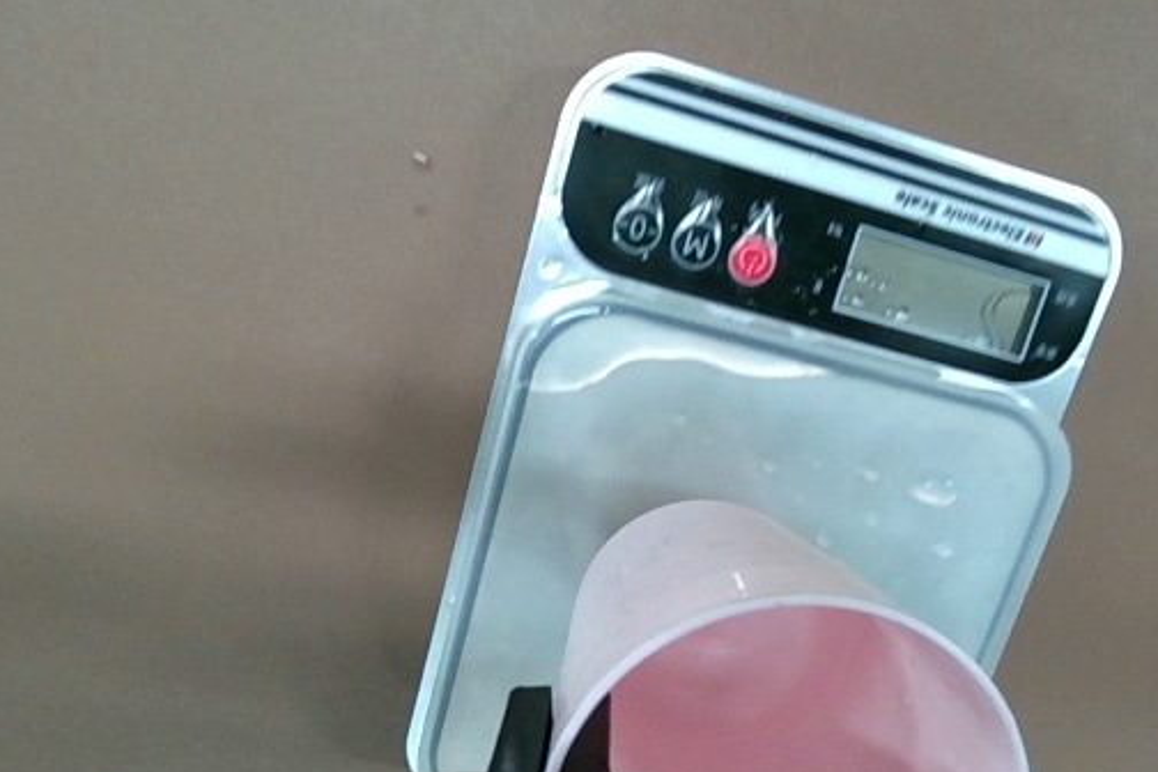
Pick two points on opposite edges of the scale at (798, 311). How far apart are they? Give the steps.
Physical size ≈ 14.5 cm
Edges: (491, 404), (1047, 540)
Apparent size = √((1047 − 491)² + (540 − 404)²) = 572 px
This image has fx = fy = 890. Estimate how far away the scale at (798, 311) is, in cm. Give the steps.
Depth = focal length × physical size ÷ apparent size = 890 × 14.5 ÷ 572 = 22.6 cm
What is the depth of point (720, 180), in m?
0.207
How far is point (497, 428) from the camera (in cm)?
21.2
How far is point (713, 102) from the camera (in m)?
0.203
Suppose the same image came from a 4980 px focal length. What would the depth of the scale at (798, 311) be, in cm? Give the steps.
Depth = focal length × physical size ÷ apparent size = 4980 × 14.5 ÷ 572 = 126.2 cm
